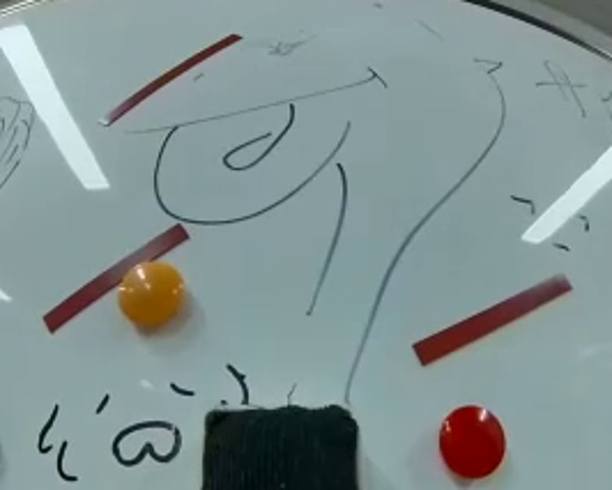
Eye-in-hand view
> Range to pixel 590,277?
It's about 17.8 cm away.
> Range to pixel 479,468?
It's about 10.9 cm away.
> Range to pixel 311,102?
It's about 23.0 cm away.
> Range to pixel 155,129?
It's about 21.0 cm away.
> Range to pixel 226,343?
It's about 13.7 cm away.
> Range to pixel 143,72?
It's about 24.8 cm away.
